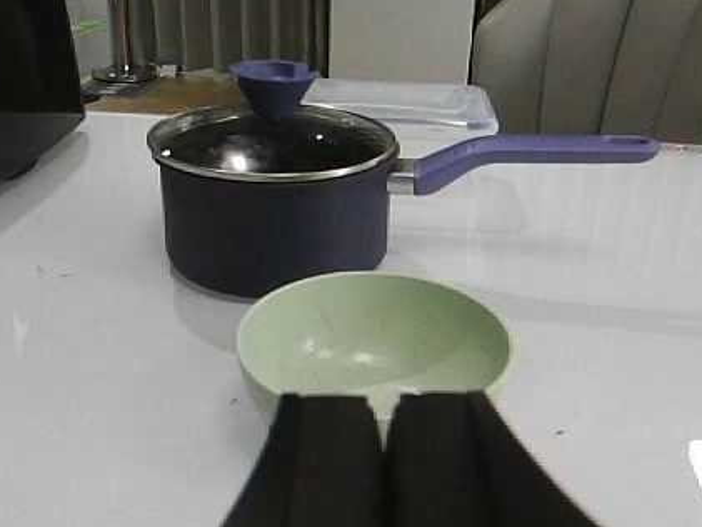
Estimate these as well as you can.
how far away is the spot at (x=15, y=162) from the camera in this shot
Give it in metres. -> 0.711
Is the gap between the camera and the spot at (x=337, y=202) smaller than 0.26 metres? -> no
